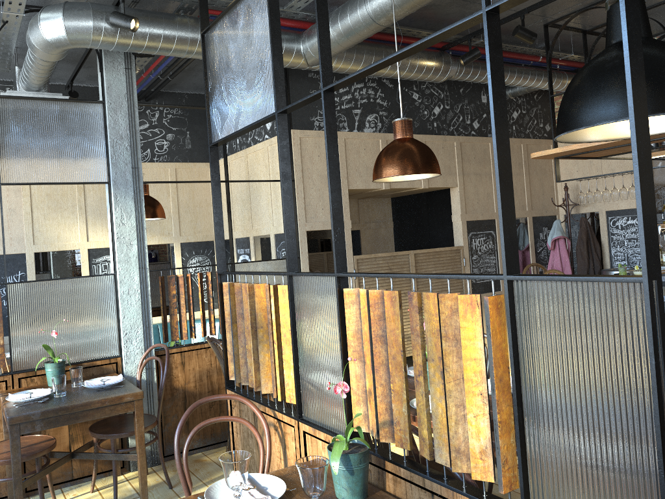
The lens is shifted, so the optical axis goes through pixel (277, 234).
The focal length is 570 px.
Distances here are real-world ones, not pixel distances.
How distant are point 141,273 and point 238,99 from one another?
194 cm

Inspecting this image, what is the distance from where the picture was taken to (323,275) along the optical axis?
2109 millimetres

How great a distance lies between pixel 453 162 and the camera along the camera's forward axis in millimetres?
5855

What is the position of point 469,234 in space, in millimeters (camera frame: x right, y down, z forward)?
(1981, 2, 5915)

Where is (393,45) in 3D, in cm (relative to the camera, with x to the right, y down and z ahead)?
(95, -158, 476)

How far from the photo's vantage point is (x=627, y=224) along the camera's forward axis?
5977mm

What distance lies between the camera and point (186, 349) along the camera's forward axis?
172 inches

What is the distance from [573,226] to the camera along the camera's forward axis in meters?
6.50

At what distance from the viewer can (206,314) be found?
249 inches

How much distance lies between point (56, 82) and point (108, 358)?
10.0 ft

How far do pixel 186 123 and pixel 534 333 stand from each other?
5458mm

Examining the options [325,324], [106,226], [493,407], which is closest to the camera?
[493,407]

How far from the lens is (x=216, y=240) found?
297 centimetres

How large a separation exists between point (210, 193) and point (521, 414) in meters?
5.30

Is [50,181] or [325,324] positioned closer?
[325,324]

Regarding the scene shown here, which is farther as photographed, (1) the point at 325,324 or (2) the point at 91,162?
(2) the point at 91,162

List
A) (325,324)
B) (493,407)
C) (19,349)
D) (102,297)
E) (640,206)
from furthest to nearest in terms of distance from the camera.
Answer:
1. (102,297)
2. (19,349)
3. (325,324)
4. (493,407)
5. (640,206)

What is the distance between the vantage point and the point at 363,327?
1.95 meters

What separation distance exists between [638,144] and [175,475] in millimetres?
3675

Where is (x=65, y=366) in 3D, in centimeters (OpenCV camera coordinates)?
(-142, 88, 382)

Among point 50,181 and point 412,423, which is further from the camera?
point 50,181

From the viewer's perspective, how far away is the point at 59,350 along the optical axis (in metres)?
3.96

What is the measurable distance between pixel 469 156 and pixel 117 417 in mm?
4243
